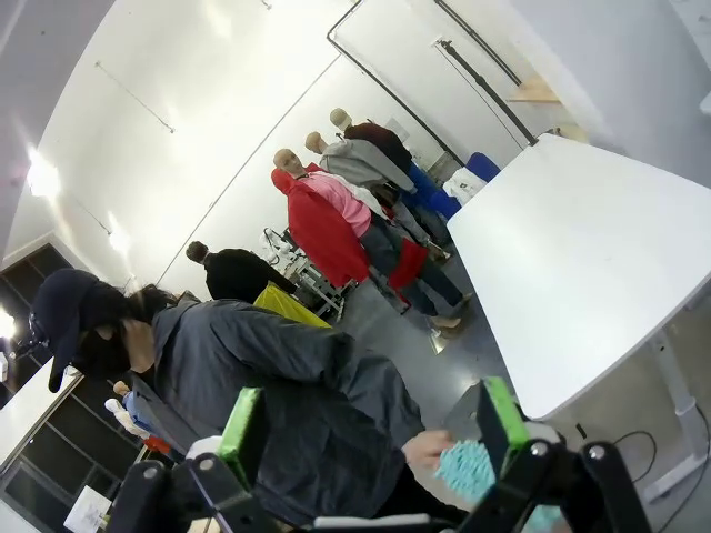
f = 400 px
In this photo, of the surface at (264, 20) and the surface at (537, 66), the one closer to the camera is the surface at (537, 66).
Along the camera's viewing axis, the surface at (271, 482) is 721 mm out.
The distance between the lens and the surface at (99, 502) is 4000 mm.
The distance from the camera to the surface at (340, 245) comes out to 2324 mm.
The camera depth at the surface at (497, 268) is 1069 mm.
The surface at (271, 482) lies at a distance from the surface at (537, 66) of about 1508 mm.
